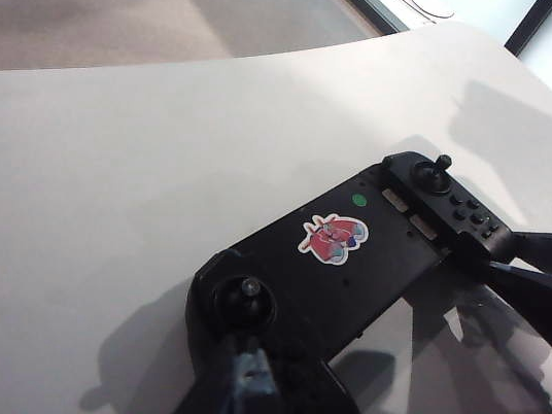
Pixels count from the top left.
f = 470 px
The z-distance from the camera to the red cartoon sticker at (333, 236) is 29.6 centimetres.
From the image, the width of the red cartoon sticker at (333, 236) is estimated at 3.5 centimetres.
